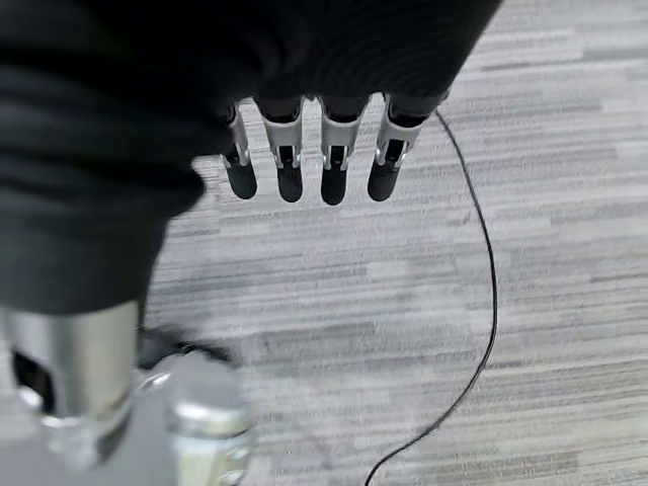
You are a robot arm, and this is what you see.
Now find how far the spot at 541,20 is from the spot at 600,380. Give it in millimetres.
roughly 691 mm

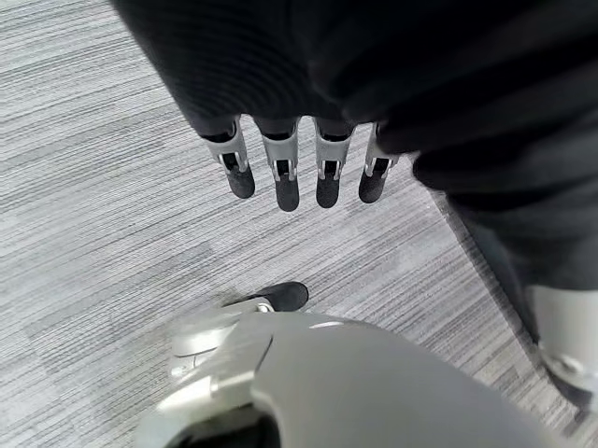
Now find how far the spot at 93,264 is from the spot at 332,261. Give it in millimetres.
roughly 425 mm

